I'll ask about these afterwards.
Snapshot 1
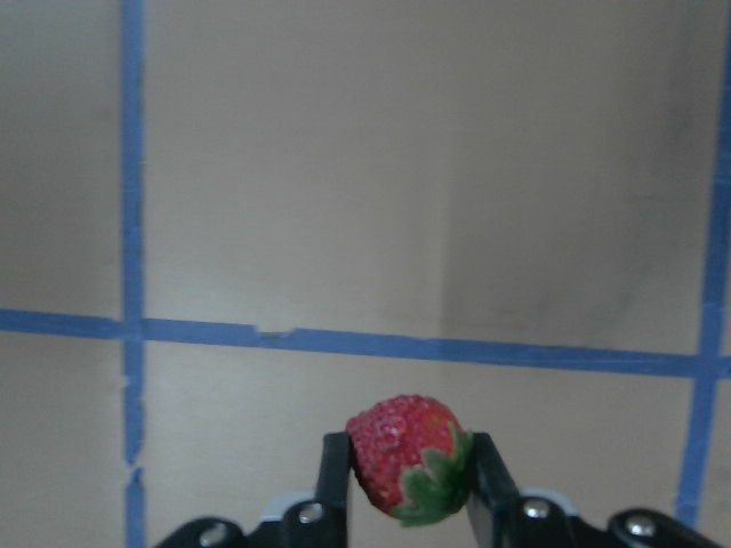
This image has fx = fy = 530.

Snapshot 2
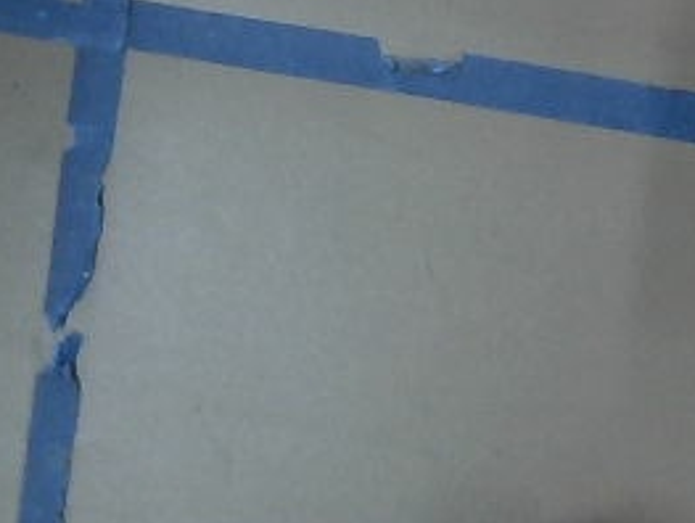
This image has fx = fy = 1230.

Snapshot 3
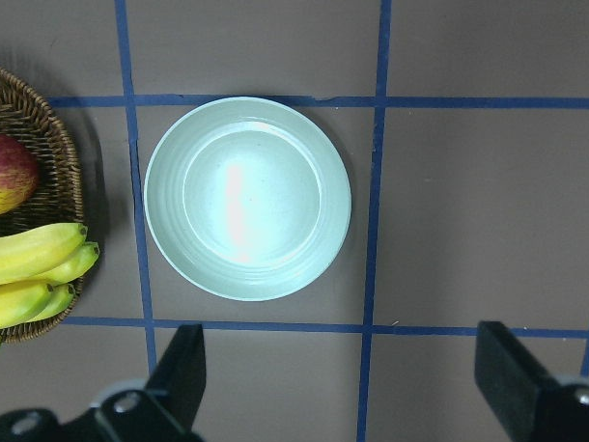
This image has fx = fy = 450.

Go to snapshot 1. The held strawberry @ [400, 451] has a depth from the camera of 5.3 inches.
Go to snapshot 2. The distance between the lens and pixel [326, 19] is 9.3 inches.
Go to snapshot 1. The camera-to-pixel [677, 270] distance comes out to 8.6 inches.
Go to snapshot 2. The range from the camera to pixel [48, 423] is 10.6 inches.
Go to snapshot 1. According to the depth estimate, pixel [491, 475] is 5.2 inches from the camera.
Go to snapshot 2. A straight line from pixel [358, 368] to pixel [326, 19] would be 2.8 inches long.
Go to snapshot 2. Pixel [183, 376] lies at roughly 10.2 inches from the camera.
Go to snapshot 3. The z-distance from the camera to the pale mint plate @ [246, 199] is 17.6 inches.
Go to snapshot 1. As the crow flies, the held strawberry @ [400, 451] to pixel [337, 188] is 4.7 inches.
